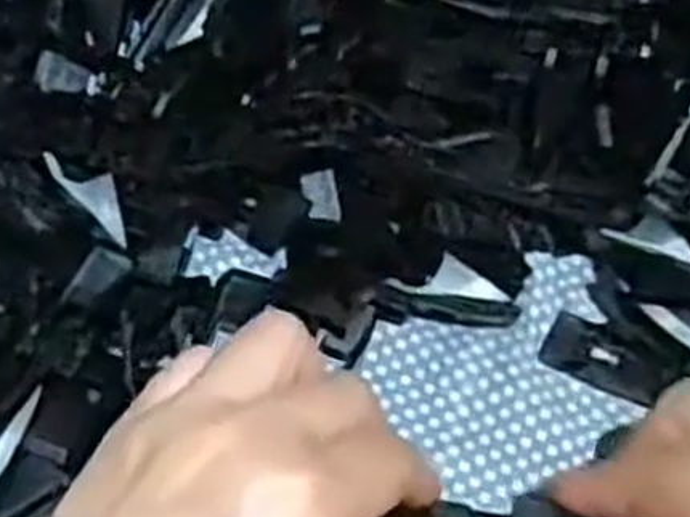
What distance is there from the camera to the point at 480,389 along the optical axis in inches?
14.04

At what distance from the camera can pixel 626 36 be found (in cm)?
36.1

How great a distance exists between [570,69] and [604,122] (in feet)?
0.061

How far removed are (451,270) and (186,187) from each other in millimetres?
84

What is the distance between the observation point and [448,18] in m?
0.375

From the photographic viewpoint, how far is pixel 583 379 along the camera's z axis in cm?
35.7

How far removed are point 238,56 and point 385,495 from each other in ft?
0.519

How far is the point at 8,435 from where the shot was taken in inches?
13.05

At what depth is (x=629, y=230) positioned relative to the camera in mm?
365

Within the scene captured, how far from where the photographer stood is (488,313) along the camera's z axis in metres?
0.367

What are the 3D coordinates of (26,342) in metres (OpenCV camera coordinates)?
(-0.089, 0.024, 0.342)

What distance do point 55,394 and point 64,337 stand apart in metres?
0.016

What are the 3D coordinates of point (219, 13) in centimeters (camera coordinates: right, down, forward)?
(-3.9, -7.7, 38.7)

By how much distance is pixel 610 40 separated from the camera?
0.360 m

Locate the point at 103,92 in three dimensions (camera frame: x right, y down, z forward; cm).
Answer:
(-7.5, -5.1, 38.2)

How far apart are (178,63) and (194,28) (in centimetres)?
1.4

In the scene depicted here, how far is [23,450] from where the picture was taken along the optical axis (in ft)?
1.092
